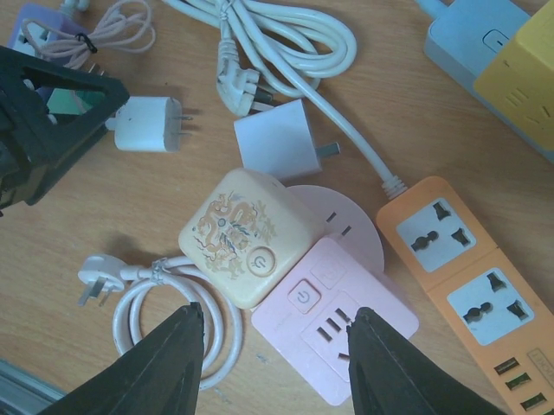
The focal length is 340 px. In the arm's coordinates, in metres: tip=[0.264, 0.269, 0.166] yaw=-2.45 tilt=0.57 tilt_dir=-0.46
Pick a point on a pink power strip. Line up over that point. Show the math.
Pink power strip: at (332, 334)
Where the gripper would land: (313, 286)
Error right in the picture ~ 0.009 m
Error up in the picture ~ -0.023 m
Picture right, in the arm's axes = (cos(yaw), sin(yaw)) = (cos(-2.45), sin(-2.45)) = (-0.770, -0.638)
Picture up, in the arm's axes = (-sin(yaw), cos(yaw)) = (0.638, -0.770)
Move = error right * picture right + error up * picture up = 0.009 * (-0.770, -0.638) + (-0.023) * (0.638, -0.770) = (-0.022, 0.012) m
Goal = tip + move = (0.264, 0.269) + (-0.022, 0.012) = (0.242, 0.281) m
Distance to move = sqrt((-0.022)**2 + 0.012**2) = 0.025 m
Lined up before the move (within 0.02 m)? 0.025 >= 0.02, so no
